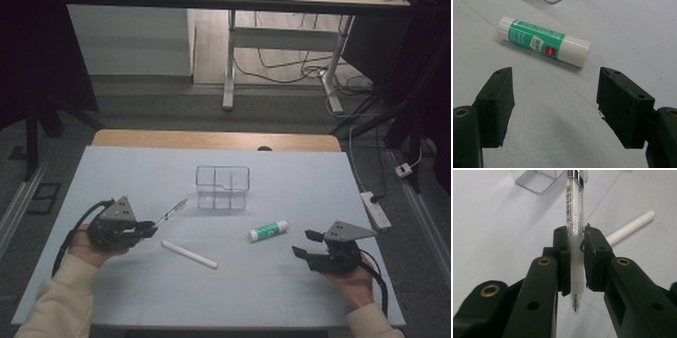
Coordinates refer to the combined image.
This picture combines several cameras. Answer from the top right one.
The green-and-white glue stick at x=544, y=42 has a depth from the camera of 16.8 centimetres.
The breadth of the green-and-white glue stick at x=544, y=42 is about 2.4 centimetres.
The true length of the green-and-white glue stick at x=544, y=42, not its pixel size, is 9.6 centimetres.
